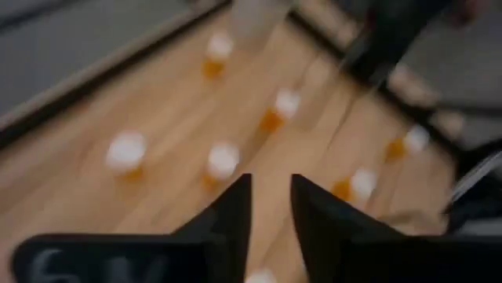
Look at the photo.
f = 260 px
Using pixel coordinates with the origin at the top-left corner, does the white-capped orange bottle at <281, 112> have a larger x value than the white cap at <128, 146>?
Yes.

Seen from the wrist camera, should the robot steer its gripper left or right to approach the white-capped orange bottle at <281, 112>?
Right.

